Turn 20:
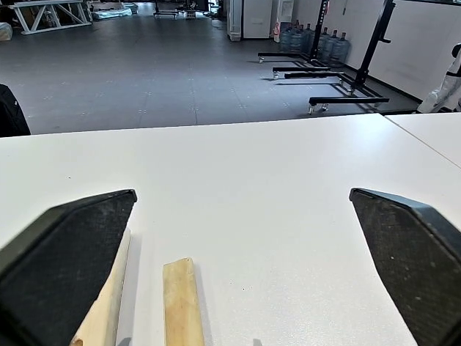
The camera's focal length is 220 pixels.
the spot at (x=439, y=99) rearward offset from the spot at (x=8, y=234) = 42 inches
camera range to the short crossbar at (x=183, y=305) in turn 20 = 7 inches
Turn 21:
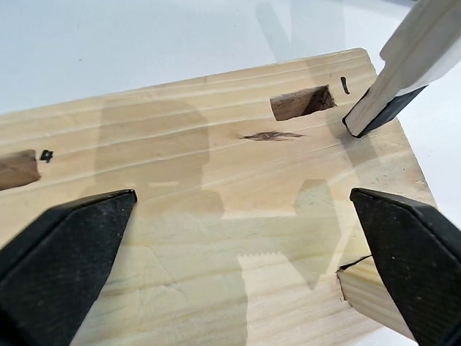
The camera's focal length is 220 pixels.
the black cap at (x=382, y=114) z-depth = 4 inches
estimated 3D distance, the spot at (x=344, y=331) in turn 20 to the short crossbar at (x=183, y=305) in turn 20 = 5 inches
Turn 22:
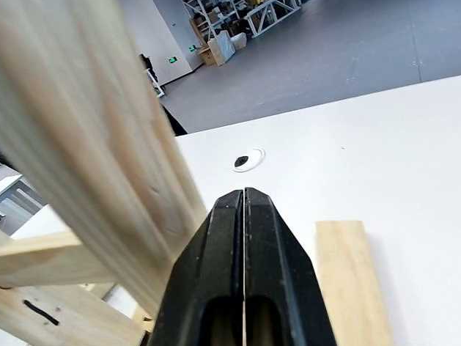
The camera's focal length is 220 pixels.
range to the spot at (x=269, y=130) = 16 inches
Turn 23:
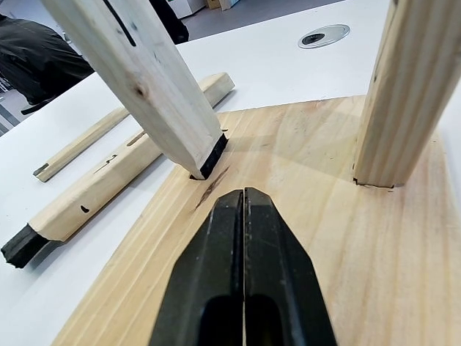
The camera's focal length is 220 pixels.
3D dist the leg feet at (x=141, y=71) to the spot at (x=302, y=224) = 5 inches
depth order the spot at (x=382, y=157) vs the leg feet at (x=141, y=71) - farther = the leg feet at (x=141, y=71)
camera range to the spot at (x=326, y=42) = 11 inches
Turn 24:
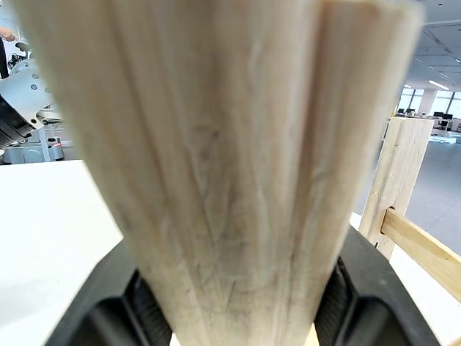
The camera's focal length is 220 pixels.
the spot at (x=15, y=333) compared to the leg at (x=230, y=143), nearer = the leg at (x=230, y=143)
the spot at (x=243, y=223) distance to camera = 2 inches
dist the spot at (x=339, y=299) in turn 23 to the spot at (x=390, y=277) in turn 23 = 1 inch
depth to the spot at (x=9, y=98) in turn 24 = 9 inches
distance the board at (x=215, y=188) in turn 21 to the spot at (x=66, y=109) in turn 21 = 3 inches
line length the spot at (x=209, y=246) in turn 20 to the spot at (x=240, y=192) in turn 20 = 3 inches
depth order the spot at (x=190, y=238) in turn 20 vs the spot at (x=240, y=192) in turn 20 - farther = the spot at (x=240, y=192) in turn 20
